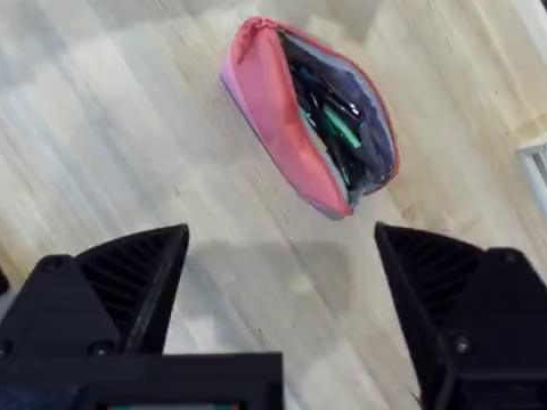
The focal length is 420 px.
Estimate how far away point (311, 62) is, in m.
0.438
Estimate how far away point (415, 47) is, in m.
0.515
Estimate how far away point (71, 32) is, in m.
0.458
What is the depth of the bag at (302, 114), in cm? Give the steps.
Physical size ~ 12.7 cm
Edge pixels: (263, 144), (361, 70)
Size in the image = sqrt((361 - 263)**2 + (144 - 70)**2) = 123 px
Distance from the camera = focal length * physical size / size in the image = 420 * 12.7 / 123 = 43.4 cm
